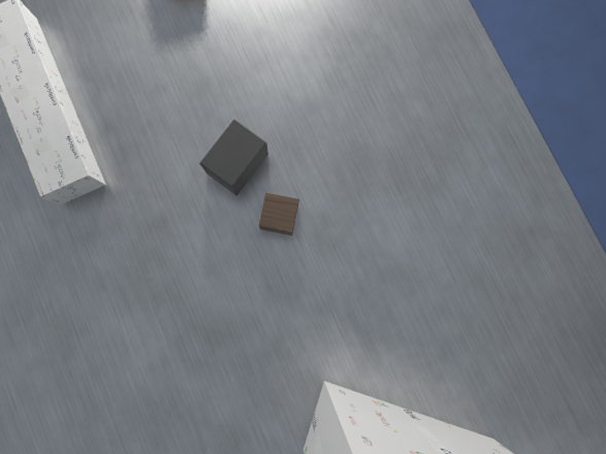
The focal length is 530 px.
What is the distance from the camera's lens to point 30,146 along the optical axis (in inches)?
17.39

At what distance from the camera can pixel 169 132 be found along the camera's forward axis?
0.490 meters

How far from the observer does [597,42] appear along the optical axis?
120.3 centimetres

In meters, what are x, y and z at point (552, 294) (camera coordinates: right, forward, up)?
(0.221, 0.484, -0.060)

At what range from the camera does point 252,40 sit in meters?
0.502

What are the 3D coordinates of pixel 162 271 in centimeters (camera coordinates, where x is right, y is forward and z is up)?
(-12.9, 47.5, -4.1)

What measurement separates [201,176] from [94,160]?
101 millimetres

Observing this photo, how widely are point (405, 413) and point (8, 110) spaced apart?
1.399 ft

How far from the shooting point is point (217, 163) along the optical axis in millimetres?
443

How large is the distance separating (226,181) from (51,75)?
0.621ft

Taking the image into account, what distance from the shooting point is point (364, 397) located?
454 millimetres

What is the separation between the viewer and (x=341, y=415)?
0.350 meters

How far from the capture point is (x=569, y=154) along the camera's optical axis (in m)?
1.173
